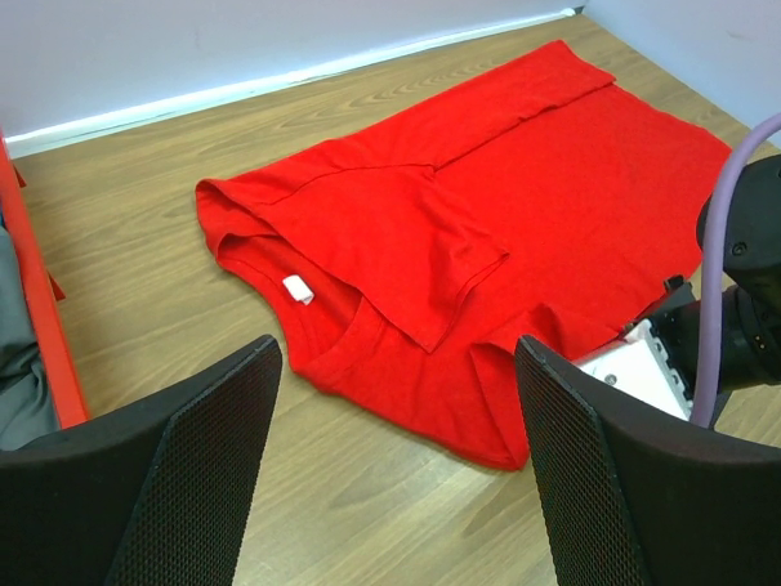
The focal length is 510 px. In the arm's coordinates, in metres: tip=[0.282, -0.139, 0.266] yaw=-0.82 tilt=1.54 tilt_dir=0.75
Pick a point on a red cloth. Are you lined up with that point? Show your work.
Red cloth: pixel (529, 200)
Where the gripper would land if it went straight down: (362, 534)
Error right in the image ~ 0.162 m
Error up in the image ~ 0.342 m
Image right, in the arm's axes = (cos(yaw), sin(yaw)) = (cos(-0.82), sin(-0.82)) = (0.682, -0.731)
Image up, in the arm's axes = (-sin(yaw), cos(yaw)) = (0.731, 0.682)
Move = error right * image right + error up * image up = 0.162 * (0.682, -0.731) + 0.342 * (0.731, 0.682) = (0.360, 0.115) m
New position = tip + move = (0.282, -0.139) + (0.360, 0.115) = (0.642, -0.024) m
Distance to move = sqrt(0.360**2 + 0.115**2) = 0.378 m
Lined up (within 0.02 m)? 0.378 >= 0.02, so no
